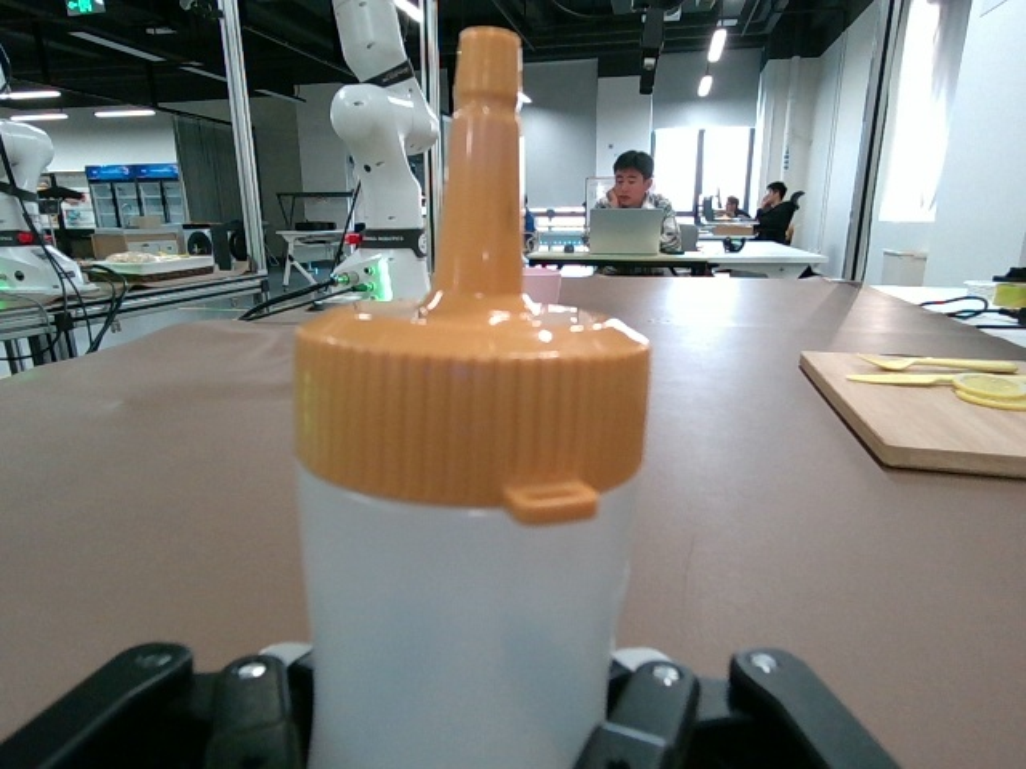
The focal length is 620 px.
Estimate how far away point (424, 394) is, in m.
0.067
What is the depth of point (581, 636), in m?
0.080
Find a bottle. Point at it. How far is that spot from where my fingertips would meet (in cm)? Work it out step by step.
Where the fingertips would meet: at (476, 612), depth ≈ 16.4 cm
Bottle: at (475, 479), depth ≈ 6.8 cm
Ahead = object depth - fingertip depth = 6.8 - 16.4 = -9.6 cm
Right of the fingertips ≈ 0.6 cm
Down from the fingertips ≈ -5.0 cm
Straight-line distance = sqrt(ahead^2 + right^2 + down^2) = sqrt((-9.6)^2 + 0.6^2 + (-5.0)^2) = 10.8 cm
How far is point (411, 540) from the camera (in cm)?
7.1
